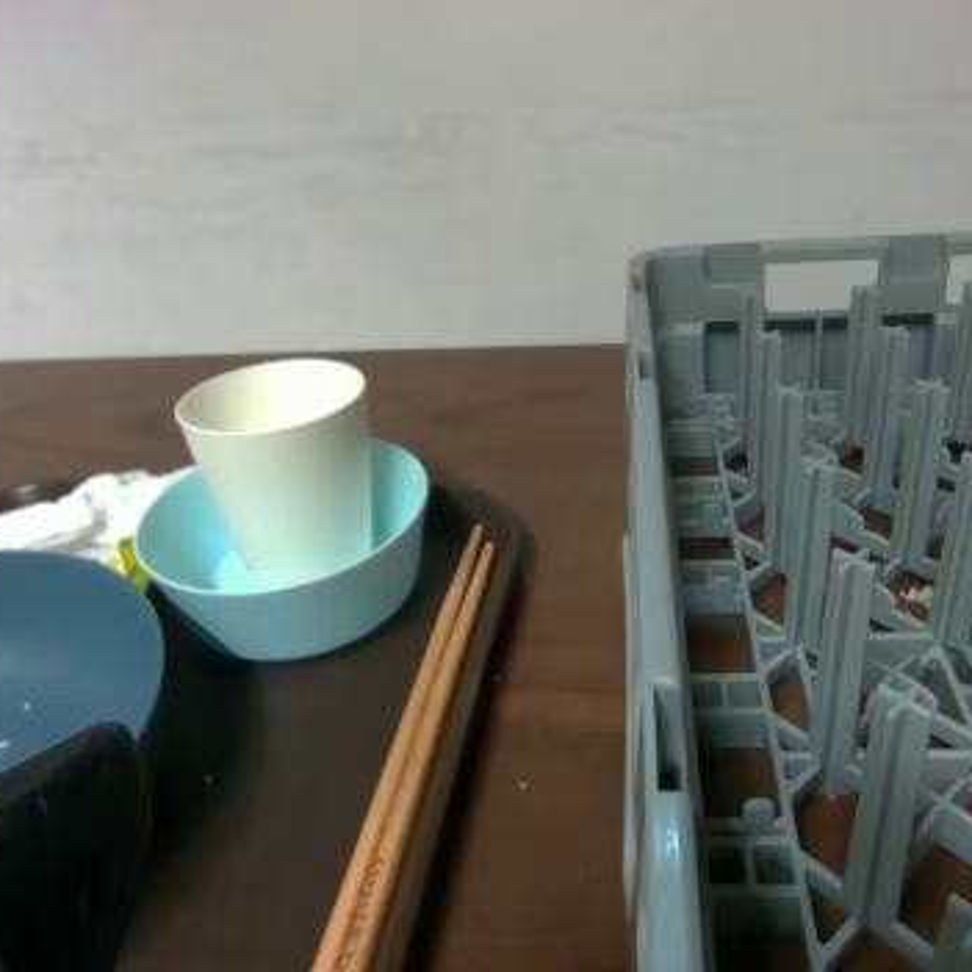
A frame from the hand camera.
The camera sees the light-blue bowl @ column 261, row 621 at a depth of 34 cm.
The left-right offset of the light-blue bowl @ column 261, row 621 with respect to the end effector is 12 cm left.
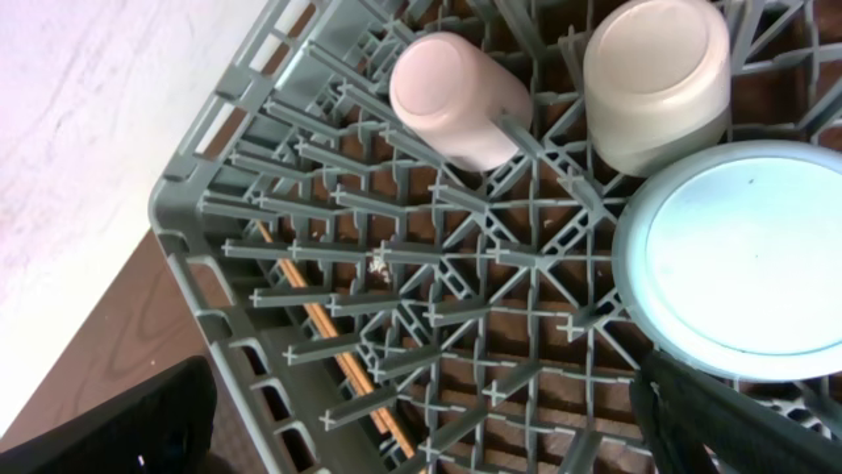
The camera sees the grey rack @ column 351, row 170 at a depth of 37 cm.
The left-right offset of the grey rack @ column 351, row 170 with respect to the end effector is 6 cm left.
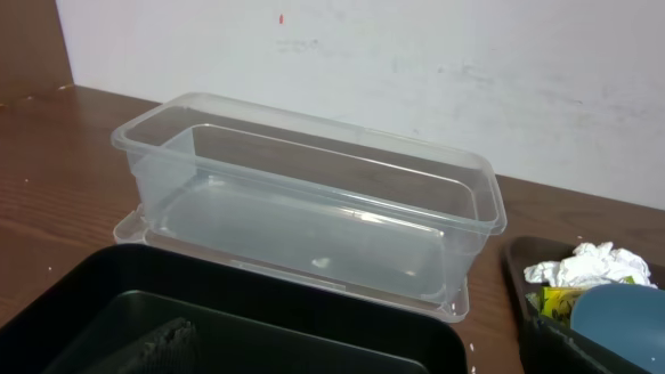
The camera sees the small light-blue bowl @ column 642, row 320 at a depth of 32 cm.
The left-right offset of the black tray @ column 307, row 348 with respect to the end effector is 4 cm left.
